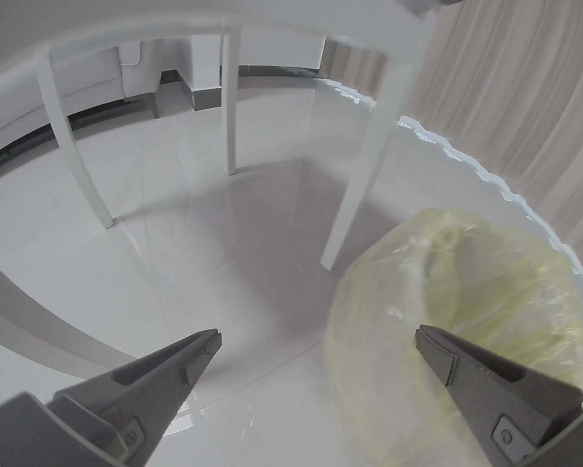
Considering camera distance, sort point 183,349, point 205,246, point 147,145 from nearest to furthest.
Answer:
1. point 183,349
2. point 205,246
3. point 147,145

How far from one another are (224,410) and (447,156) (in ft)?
4.49

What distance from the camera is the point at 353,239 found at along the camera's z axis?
47.0 centimetres

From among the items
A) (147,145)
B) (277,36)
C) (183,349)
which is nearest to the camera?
(183,349)

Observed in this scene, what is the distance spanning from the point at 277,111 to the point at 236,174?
57.4cm

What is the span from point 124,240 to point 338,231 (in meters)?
0.43

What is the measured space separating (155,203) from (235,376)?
42.2cm

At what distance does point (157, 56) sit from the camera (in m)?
0.59

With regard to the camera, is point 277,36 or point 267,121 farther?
point 277,36

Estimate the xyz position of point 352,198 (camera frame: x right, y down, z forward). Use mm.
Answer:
(81, -46, 275)

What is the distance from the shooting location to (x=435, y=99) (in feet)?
3.19

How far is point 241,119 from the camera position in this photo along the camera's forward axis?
0.83 meters

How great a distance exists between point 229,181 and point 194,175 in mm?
105

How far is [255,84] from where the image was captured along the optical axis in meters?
1.28

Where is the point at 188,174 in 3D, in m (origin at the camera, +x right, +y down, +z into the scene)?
(-0.289, -0.160, 0.552)

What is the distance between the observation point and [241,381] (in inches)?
10.40

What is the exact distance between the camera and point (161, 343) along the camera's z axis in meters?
0.28

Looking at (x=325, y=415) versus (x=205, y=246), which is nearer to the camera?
(x=325, y=415)

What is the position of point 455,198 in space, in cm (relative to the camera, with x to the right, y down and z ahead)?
(62.4, -13.3, 66.5)

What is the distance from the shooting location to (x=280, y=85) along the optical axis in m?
1.33

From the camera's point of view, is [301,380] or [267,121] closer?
[301,380]

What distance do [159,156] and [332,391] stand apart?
75.2 cm

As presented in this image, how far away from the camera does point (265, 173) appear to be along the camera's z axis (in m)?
0.59
